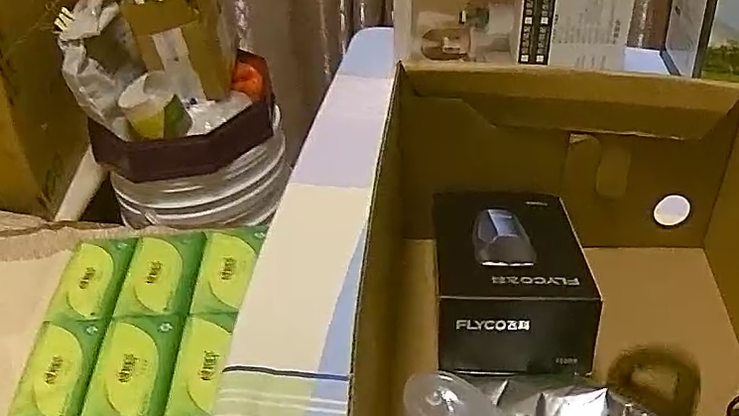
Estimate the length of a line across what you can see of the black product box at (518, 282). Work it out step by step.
Real size ~ 7.9 cm
Edge pixels: (436, 282), (594, 282)
Size in pixels = 594 - 436 = 158 px
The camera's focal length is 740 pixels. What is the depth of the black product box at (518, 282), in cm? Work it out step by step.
Depth = focal length * real size / size in pixels = 740 * 7.9 / 158 = 37.0 cm
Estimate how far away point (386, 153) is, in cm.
34.1
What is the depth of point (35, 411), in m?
0.59
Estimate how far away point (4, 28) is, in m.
0.81
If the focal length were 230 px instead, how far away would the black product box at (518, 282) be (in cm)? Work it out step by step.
Depth = focal length * real size / size in pixels = 230 * 7.9 / 158 = 11.5 cm
